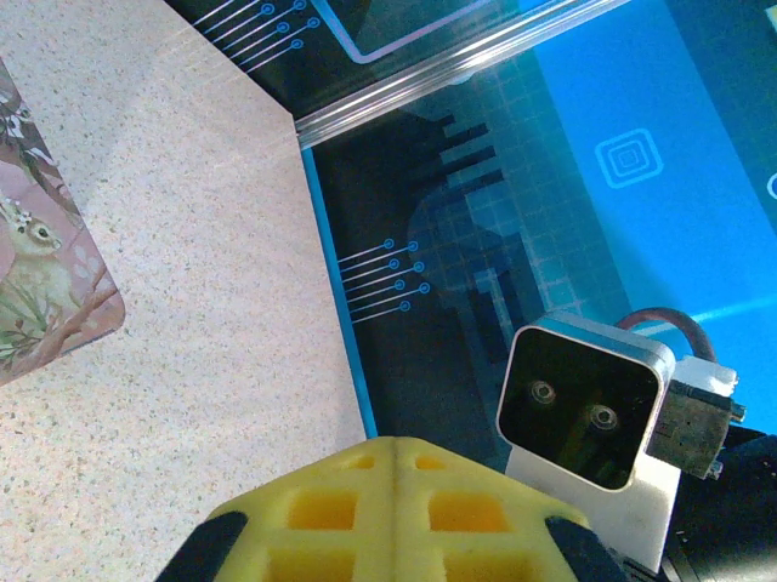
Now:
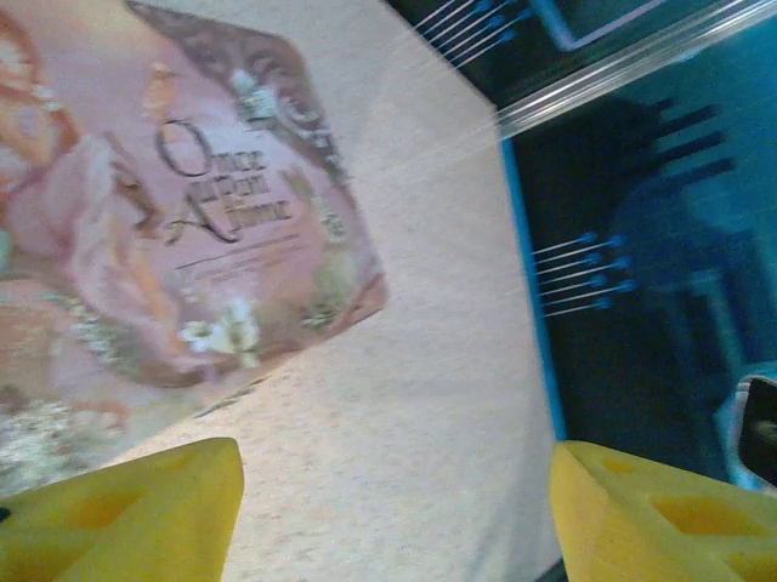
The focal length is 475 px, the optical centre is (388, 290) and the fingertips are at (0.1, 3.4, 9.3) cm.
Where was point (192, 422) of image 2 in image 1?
out of view
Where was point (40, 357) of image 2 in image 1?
out of view
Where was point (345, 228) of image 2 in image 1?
[54, 236]
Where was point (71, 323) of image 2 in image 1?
out of view
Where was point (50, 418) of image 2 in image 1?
out of view
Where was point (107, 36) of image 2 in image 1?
out of view
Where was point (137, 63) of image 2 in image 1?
out of view
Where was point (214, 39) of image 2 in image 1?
out of view
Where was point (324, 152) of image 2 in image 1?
[23, 143]
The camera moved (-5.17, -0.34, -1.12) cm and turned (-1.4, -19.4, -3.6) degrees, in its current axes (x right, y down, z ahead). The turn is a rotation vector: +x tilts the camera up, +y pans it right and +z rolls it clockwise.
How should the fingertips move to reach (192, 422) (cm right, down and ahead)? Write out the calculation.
In image 1: out of view, so can't triangulate
Depth ~ 27.1 cm
Right of the camera = (x - centre x) * depth / focal length = (192 - 388) * 27.1 / 475 = -11.2 cm
Down from the camera = (y - centre y) * depth / focal length = (422 - 290) * 27.1 / 475 = 7.5 cm
From the fingertips = (right, down, depth) - fingertips = (-11.2, 7.5, 27.1) - (0.1, 3.4, 9.3) = (-11.3, 4.1, 17.8) cm
Is that point where the fingertips would close? no
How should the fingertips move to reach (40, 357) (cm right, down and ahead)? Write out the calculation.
In image 1: out of view, so can't triangulate
Depth ~ 15.0 cm
Right of the camera ~ -11.2 cm
Down from the camera ~ 2.2 cm
From the fingertips = (right, down, depth) - fingertips = (-11.2, 2.2, 15.0) - (0.1, 3.4, 9.3) = (-11.3, -1.2, 5.7) cm
Is that point where the fingertips would close? no
